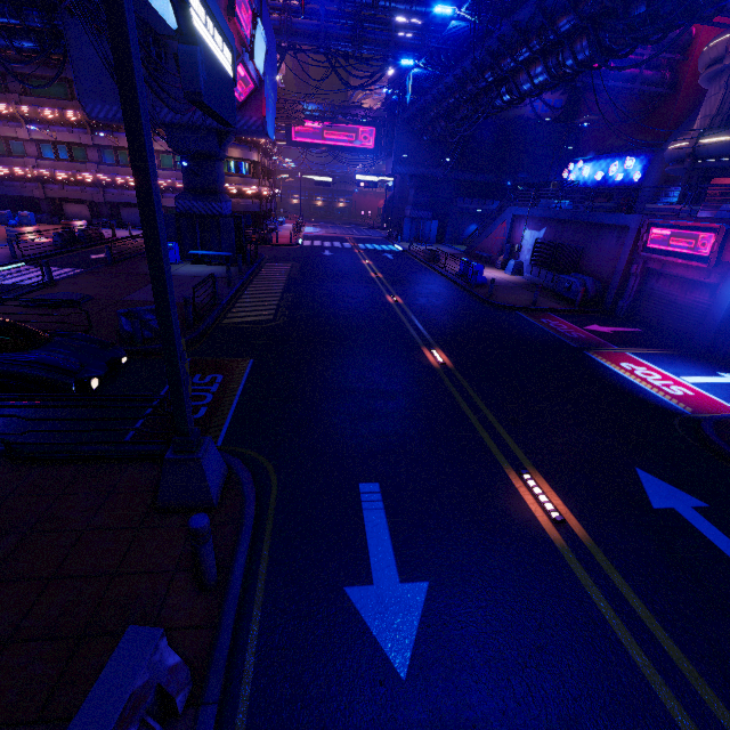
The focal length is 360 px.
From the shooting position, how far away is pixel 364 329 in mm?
14203

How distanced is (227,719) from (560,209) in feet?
90.5

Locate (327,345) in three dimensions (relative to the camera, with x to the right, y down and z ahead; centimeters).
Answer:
(-126, -68, 1241)

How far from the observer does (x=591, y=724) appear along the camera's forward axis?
3662 mm

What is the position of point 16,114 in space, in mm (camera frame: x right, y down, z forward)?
(-29252, -21018, 30641)

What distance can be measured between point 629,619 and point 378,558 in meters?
3.26

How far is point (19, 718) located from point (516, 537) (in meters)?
5.97

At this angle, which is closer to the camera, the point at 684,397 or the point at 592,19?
the point at 684,397

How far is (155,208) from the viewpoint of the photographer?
4.08m

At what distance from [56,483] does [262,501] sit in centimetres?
322

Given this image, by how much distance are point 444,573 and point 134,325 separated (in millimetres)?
10356

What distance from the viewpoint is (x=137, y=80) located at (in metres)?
3.62

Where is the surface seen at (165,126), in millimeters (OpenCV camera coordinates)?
(-11162, -13401, 20469)

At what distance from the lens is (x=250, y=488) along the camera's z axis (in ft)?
19.5

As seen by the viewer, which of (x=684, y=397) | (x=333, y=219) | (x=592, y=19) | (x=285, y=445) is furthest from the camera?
(x=333, y=219)

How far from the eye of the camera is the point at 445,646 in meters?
4.21

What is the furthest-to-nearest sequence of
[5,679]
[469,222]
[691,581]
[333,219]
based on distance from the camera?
1. [333,219]
2. [469,222]
3. [691,581]
4. [5,679]

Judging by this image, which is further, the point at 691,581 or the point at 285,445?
the point at 285,445

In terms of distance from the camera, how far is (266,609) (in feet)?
14.6

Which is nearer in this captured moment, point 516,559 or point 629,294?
point 516,559

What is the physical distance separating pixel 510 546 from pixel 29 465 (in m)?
7.86

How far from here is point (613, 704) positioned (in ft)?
12.6

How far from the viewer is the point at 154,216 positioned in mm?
4109
